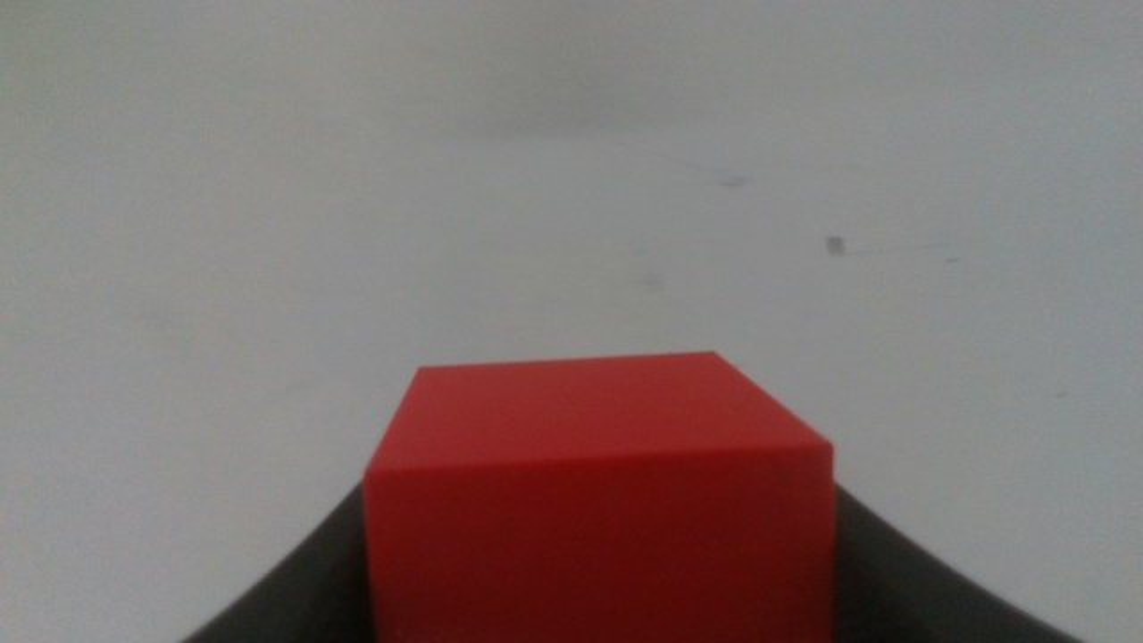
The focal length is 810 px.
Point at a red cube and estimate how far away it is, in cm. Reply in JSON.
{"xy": [600, 490], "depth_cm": 9.4}
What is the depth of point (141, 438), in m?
0.218
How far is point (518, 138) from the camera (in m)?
0.216
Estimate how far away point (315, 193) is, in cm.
21.4
